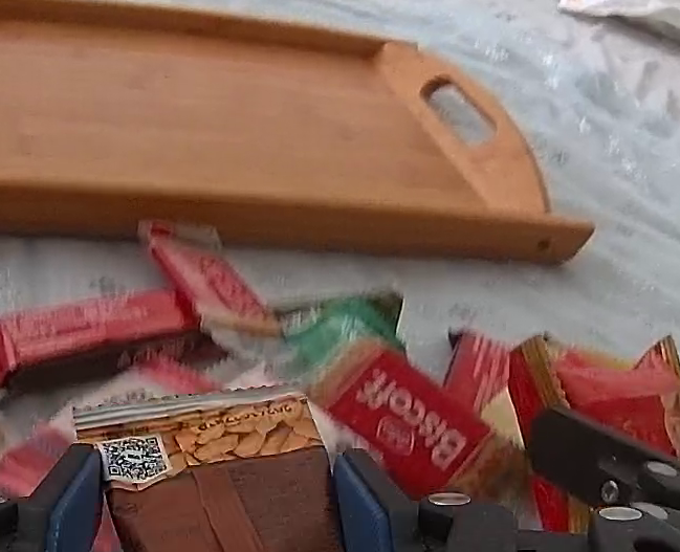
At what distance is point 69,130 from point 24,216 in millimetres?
89

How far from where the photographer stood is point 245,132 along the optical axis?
42.1cm

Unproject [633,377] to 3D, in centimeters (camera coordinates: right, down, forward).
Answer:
(8.7, 2.9, 21.8)

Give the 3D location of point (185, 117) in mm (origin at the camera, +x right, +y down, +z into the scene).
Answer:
(-82, -86, 414)

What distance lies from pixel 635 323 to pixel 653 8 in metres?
0.845

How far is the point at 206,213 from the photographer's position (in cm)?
32.4

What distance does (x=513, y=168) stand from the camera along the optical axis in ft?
1.425

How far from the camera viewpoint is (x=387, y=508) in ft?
0.373

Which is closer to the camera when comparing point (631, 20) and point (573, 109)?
point (573, 109)

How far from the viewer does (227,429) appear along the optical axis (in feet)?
0.512

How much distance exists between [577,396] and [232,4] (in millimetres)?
501

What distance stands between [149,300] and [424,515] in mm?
180

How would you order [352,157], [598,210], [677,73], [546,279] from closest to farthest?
[546,279] < [352,157] < [598,210] < [677,73]

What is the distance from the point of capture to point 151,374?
0.798 feet

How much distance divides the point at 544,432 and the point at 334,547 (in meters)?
0.074

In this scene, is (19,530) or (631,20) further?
(631,20)

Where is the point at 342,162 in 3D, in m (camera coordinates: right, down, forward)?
(0.002, -0.061, 0.424)

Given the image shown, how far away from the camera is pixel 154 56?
1.546 ft

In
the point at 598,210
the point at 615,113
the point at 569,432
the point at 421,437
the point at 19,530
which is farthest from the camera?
the point at 615,113

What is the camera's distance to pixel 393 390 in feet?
0.829

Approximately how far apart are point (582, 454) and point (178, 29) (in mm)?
429

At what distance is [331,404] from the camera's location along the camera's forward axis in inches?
9.68

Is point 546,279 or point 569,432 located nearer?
point 569,432
